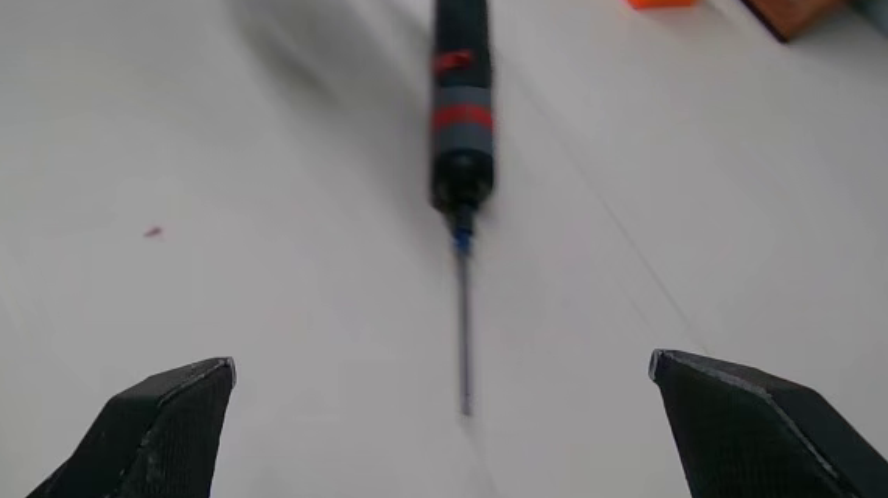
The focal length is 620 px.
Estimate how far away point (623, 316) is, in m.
0.296
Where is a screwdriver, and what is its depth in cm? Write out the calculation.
Pixel: (460, 92)
Opposite edges: (430, 196), (489, 196)
Size in the image = 489 − 430 = 59 px
True size ≈ 2.8 cm
Depth = focal length × true size ÷ size in the image = 620 × 2.8 ÷ 59 = 29.4 cm
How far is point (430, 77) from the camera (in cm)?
32.3
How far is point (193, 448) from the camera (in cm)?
8.4
